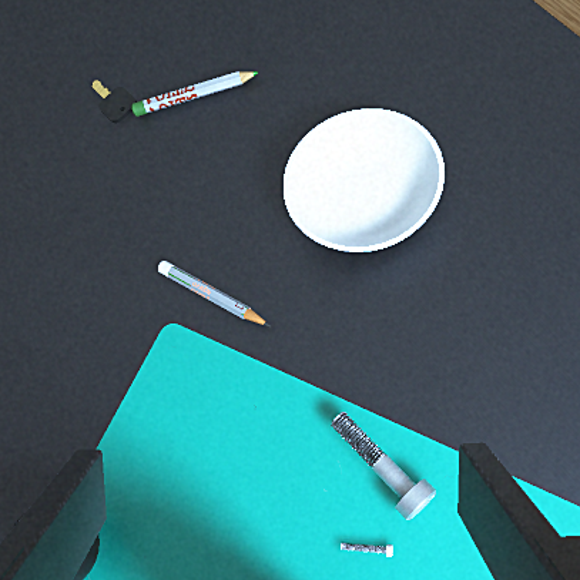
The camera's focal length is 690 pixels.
Question: Between the key near column 114, row 101 and the pencil near column 210, row 292, which is nearer the lens? Tell me briefly.
Answer: Closer: the pencil

Question: Which of point column 57, row 415 and the bolt near column 366, row 547 is the camera farther from? Answer in a sentence.
Answer: Point column 57, row 415 is the farther one.

Question: How far back from the lens is the bowl near column 364, row 180? Answer in a sentence.
Answer: That's 18.0 in.

Question: Estimate how far the bolt near column 366, row 547 lies from point column 245, row 441 in the physical scene. Answer in a sentence.
Answer: It comes to 3.7 in.

Question: Assess if point column 565, row 522 is at a larger distance from the camera than point column 261, row 94. Return a boolean.
Answer: False

Question: Point column 567, row 485 is less than 8 in from camera, true? Return a boolean.
Answer: False

Question: From the camera's point of view, which is nearer: point column 245, row 441 or point column 161, row 79? Answer in a sentence.
Answer: Point column 245, row 441 is closer.

Question: Please report the distance between the lens and point column 530, row 97. Tell me briefly.
Answer: Around 18.0 in.

